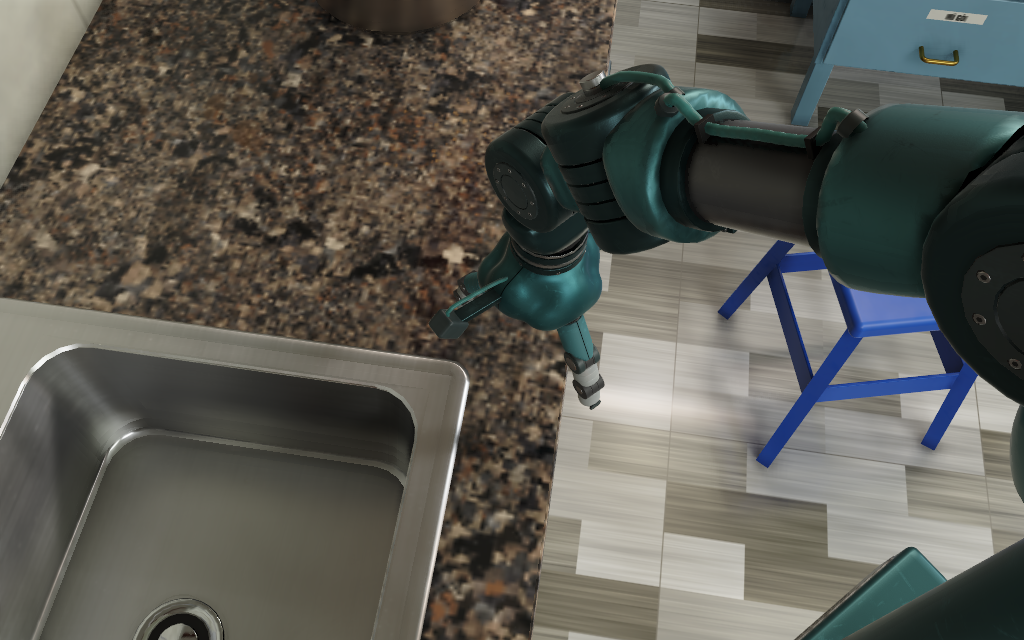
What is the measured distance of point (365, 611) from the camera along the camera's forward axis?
90.8cm

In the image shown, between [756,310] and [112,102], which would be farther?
[756,310]

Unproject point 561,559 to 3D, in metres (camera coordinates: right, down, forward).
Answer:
(0.089, 0.433, 1.625)

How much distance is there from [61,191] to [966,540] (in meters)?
1.581

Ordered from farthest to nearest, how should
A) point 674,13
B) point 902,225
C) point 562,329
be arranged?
point 674,13 > point 562,329 > point 902,225

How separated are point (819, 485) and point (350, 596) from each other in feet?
3.552

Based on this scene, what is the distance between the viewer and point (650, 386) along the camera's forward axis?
1798 mm

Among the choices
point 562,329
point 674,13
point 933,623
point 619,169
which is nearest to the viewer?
point 933,623

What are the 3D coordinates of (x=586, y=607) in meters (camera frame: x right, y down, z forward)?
(0.131, 0.506, 1.584)

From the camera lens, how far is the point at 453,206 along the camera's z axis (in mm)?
948

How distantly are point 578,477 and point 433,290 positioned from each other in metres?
0.893

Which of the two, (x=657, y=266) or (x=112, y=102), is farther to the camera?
(x=657, y=266)

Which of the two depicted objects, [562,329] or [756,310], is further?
[756,310]

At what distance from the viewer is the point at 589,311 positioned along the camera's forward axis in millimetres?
1882

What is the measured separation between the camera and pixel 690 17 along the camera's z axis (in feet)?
7.600

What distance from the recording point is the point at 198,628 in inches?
35.35

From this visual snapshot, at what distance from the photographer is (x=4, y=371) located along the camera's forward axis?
0.845m

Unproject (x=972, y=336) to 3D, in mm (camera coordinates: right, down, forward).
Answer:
(174, 6, 341)

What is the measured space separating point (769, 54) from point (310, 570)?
5.998 feet

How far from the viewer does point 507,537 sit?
77.5 centimetres

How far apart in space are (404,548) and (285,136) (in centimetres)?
48.4

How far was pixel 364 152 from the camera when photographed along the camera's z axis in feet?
3.225

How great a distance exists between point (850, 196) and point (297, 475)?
74.6 cm
